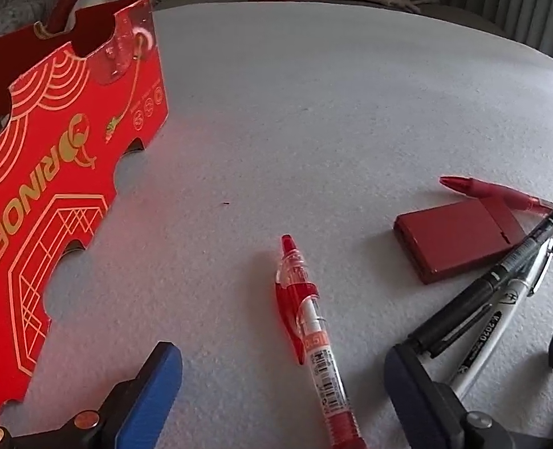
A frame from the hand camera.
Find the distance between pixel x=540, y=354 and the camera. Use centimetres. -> 11.2 centimetres.
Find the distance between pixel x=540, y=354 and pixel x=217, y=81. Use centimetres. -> I'd say 28.1 centimetres.
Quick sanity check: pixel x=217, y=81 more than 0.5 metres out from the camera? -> no
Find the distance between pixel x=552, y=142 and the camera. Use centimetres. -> The camera is 23.2 centimetres from pixel x=552, y=142.
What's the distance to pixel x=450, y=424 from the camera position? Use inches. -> The depth is 2.5 inches.
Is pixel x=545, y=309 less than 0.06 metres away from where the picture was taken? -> no
